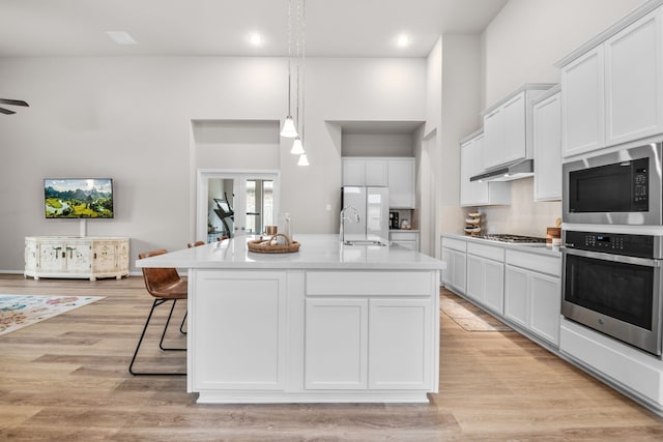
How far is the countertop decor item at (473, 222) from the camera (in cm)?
536.9
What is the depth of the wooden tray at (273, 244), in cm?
243.0
